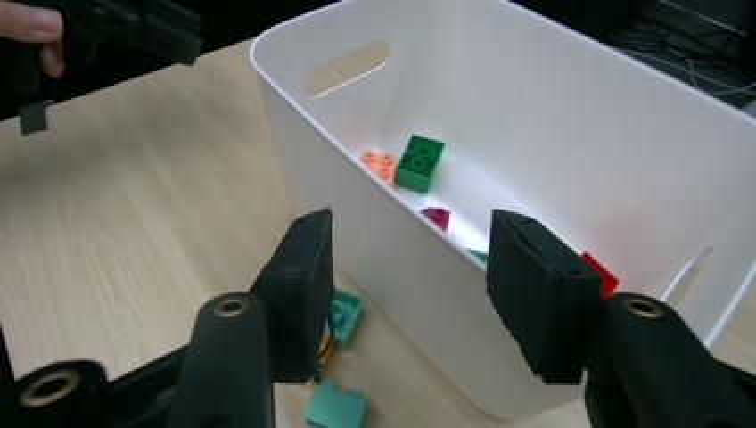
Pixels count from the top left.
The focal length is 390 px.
For the green brick, is its width over 0.01 m? Reply YES or NO. YES
In this picture, how far from the camera is the green brick? Tell me briefly. 0.341 m or so.
